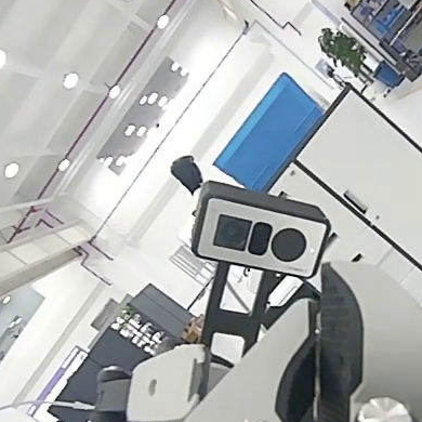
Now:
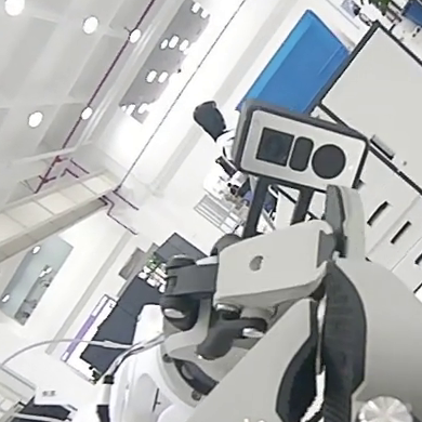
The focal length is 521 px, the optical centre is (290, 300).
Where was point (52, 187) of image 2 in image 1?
[26, 237]
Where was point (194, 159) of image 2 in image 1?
[170, 211]
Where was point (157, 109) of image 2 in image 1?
[134, 162]
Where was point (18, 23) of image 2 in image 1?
out of view
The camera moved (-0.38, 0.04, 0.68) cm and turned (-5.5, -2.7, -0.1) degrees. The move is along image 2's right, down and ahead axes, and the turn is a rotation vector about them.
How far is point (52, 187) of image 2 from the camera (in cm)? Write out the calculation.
In image 1: (26, 237)
Lens distortion: too large to triangulate
Estimated depth ~ 563.3 cm
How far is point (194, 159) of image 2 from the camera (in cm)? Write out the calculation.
In image 1: (170, 211)
Lens distortion: small
With the camera's turn undone = (170, 211) rotated by (5.5, 2.7, 0.1) degrees = (194, 159)
Parallax in x = 194 - 194 = 0 px, too small to triangulate
Estimated depth ~ 539.9 cm
